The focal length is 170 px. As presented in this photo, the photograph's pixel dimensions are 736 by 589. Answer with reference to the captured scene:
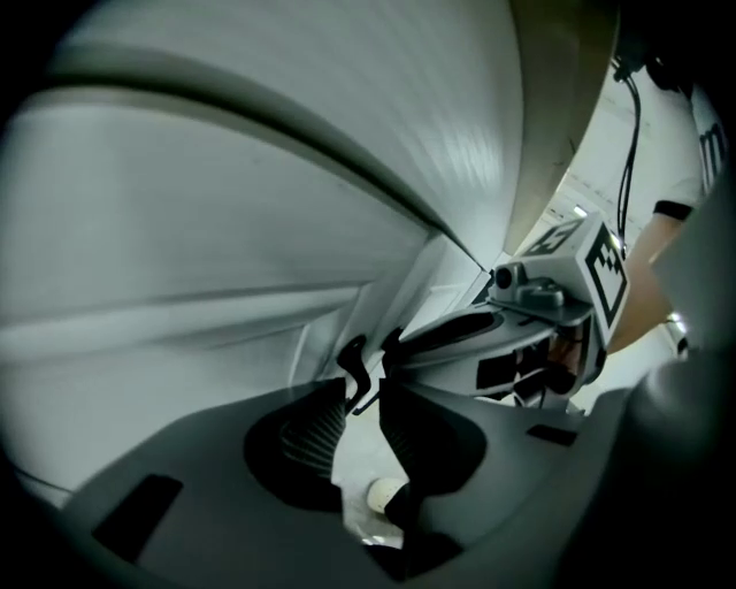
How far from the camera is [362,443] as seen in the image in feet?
1.744

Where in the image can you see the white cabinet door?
[173, 253]

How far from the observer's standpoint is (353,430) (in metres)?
0.559
